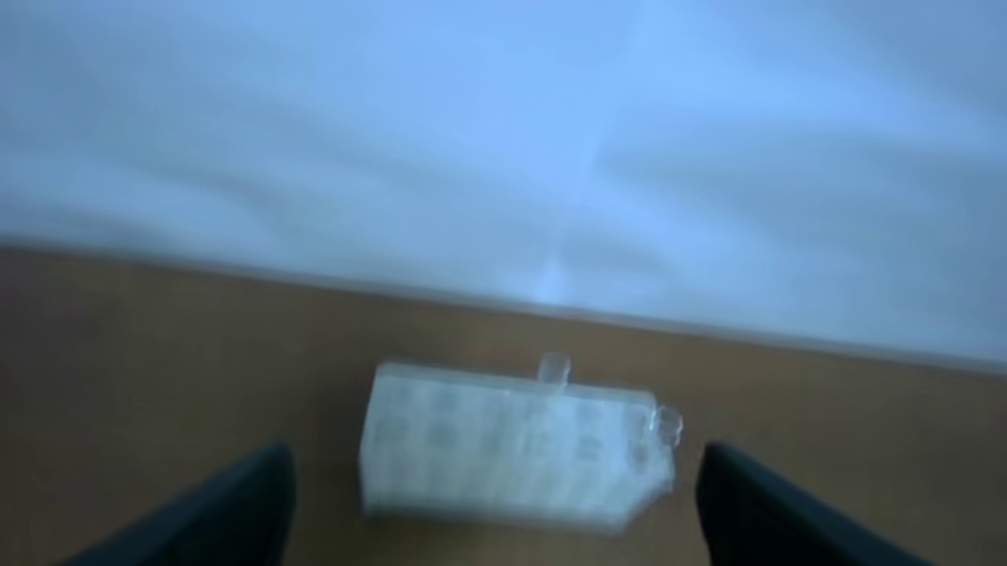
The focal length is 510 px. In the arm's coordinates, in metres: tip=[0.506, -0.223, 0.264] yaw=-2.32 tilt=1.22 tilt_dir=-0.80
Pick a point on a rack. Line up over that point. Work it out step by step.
Rack: at (504, 461)
Spot straight below the gripper: below the image
Offset right in the image ≈ 0.034 m
Offset up in the image ≈ 0.089 m
Image right, in the arm's axes = (cos(yaw), sin(yaw)) = (cos(-2.32), sin(-2.32)) = (-0.681, -0.732)
Image up, in the arm's axes = (-sin(yaw), cos(yaw)) = (0.732, -0.681)
Move = offset right × image right + offset up × image up = 0.034 × (-0.681, -0.732) + 0.089 × (0.732, -0.681) = (0.042, -0.085) m
Target = tip + move = (0.506, -0.223) + (0.042, -0.085) = (0.548, -0.308) m
Distance to move = √(0.042² + (-0.085)²) = 0.095 m
Lined up already (within 0.02 m)? 0.095 ≥ 0.02, so no
